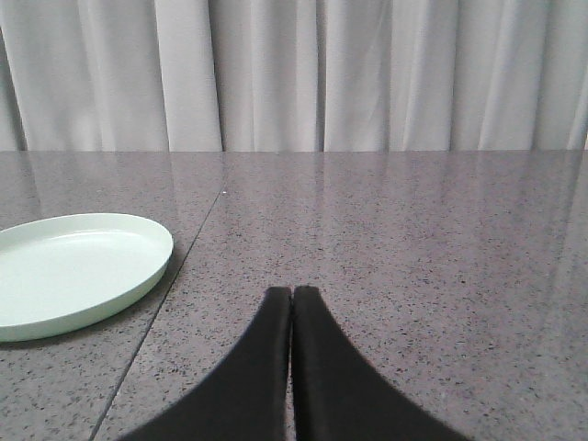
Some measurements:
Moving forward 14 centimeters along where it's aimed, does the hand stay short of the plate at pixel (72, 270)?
yes
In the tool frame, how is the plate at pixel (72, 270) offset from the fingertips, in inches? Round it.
The hand-frame displacement from the fingertips to the plate at pixel (72, 270) is 7 inches to the left, 5 inches down and 9 inches forward.
